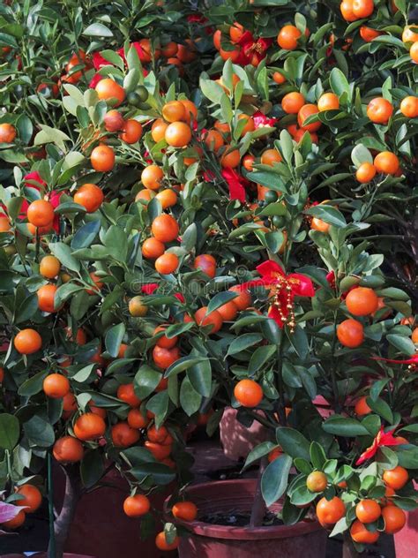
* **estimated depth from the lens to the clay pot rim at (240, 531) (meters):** 2.0
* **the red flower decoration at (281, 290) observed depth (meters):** 1.8
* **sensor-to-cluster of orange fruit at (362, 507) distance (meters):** 1.7
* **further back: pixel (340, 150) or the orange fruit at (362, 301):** pixel (340, 150)
